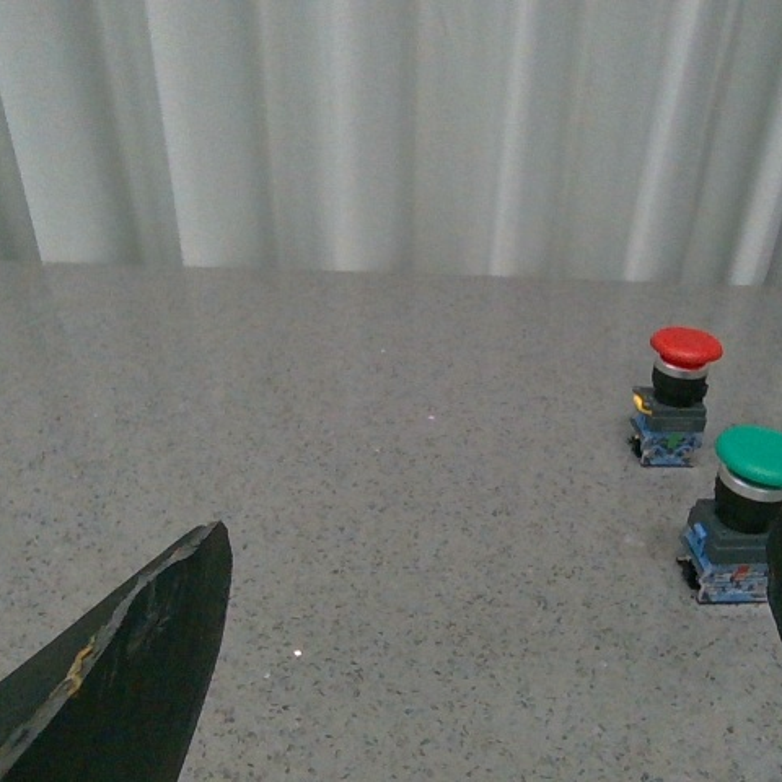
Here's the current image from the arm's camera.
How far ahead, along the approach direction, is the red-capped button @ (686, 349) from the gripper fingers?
0.240 m
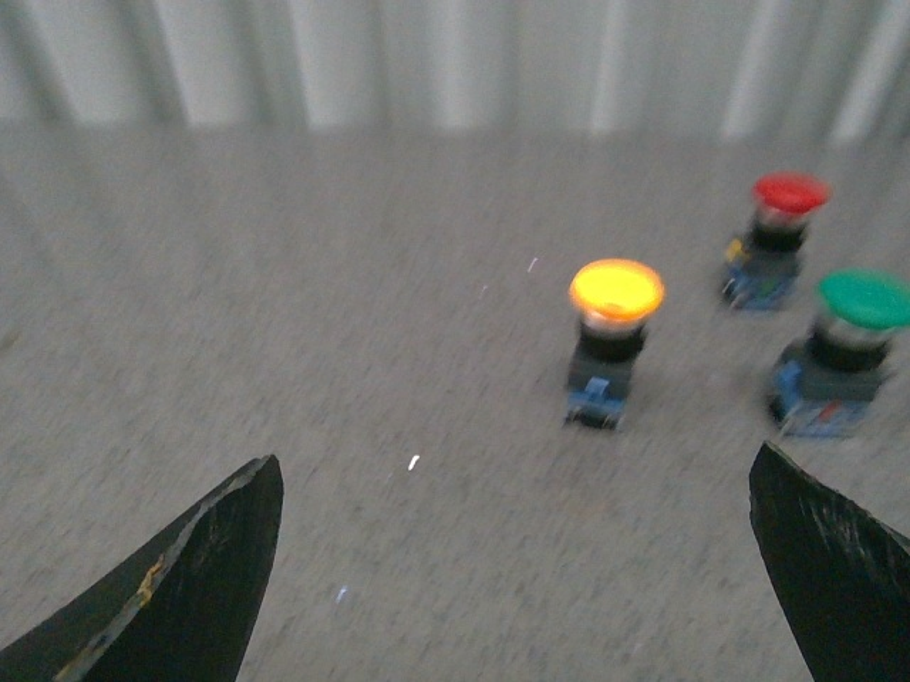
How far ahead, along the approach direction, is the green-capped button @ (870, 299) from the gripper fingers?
0.134 m
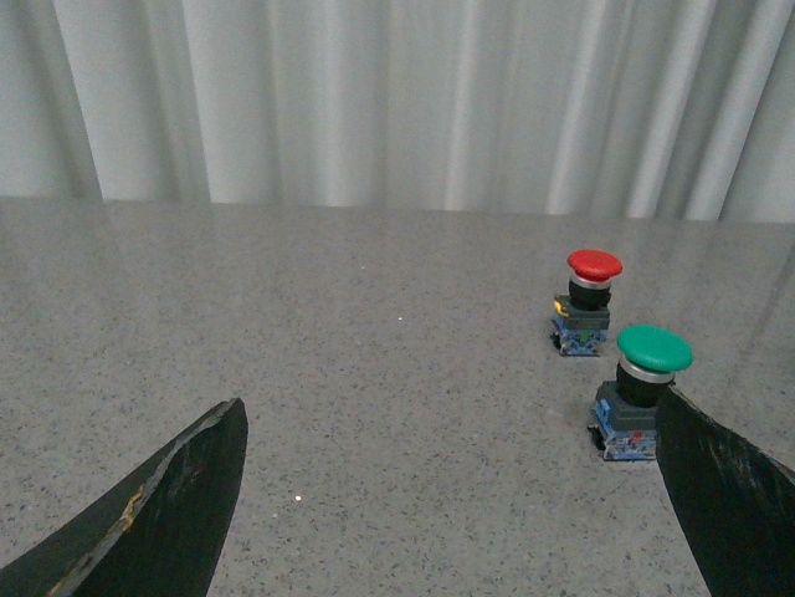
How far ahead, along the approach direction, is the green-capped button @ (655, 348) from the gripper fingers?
0.137 m
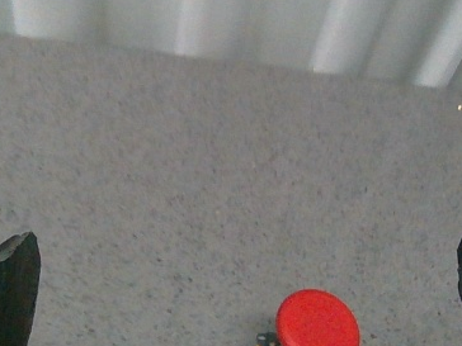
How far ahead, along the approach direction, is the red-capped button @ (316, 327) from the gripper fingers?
0.076 m
